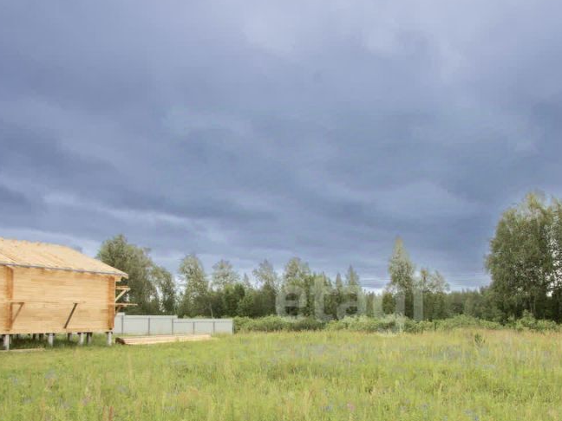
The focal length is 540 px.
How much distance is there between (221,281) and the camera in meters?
70.1

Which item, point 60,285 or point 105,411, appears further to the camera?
point 60,285

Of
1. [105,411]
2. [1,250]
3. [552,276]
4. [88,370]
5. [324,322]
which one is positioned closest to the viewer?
[105,411]

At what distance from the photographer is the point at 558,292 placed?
41286 mm

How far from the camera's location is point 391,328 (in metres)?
28.2

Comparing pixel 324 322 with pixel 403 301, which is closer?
pixel 324 322

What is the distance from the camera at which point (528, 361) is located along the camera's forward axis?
1079cm

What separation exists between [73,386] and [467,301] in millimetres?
52358

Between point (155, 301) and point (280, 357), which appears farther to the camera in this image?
point (155, 301)

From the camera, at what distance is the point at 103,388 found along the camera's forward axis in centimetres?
863

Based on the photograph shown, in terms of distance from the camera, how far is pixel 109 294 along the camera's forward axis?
27731 mm

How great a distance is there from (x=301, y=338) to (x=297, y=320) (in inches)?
577

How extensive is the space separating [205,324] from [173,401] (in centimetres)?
3372

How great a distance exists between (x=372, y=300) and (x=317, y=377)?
4300cm

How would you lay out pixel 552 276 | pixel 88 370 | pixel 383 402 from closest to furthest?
pixel 383 402, pixel 88 370, pixel 552 276

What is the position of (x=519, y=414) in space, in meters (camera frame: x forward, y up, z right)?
(6.04, -2.40, 2.79)

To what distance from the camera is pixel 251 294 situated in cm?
6188

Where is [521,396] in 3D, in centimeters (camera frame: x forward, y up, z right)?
(770, -279, 360)

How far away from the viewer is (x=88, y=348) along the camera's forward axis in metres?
22.8

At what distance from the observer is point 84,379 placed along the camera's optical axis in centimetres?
971

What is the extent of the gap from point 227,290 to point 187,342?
4064 centimetres

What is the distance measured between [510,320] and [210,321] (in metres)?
21.9

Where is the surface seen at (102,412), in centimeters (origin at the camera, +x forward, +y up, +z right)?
(629, -224, -193)
